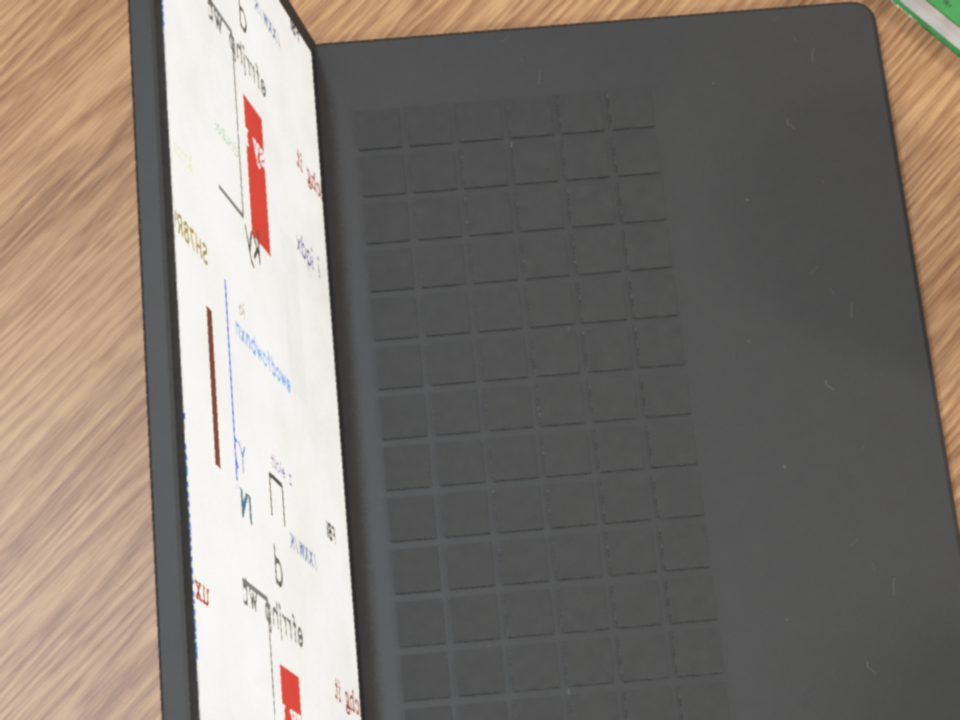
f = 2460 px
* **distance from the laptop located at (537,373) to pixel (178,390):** 0.23 meters
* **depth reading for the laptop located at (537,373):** 0.89 meters
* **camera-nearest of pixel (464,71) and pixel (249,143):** pixel (249,143)
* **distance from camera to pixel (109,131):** 0.93 meters
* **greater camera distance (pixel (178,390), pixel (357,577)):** pixel (357,577)
